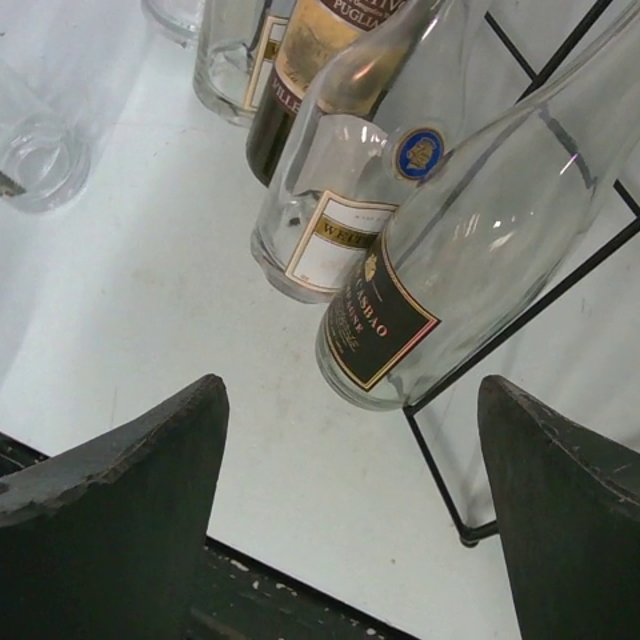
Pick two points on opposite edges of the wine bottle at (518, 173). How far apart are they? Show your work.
Real size ≈ 6.5 cm
Edges: (474, 135), (585, 230)
Apparent size = √((585 − 474)² + (230 − 135)²) = 146 px
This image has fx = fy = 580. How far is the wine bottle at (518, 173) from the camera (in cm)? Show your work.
Depth = focal length × real size ÷ apparent size = 580 × 6.5 ÷ 146 = 25.8 cm
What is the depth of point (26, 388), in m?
0.492
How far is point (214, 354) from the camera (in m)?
0.447
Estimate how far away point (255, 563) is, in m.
0.391
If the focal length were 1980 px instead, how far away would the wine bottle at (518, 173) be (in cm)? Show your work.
Depth = focal length × real size ÷ apparent size = 1980 × 6.5 ÷ 146 = 88.2 cm
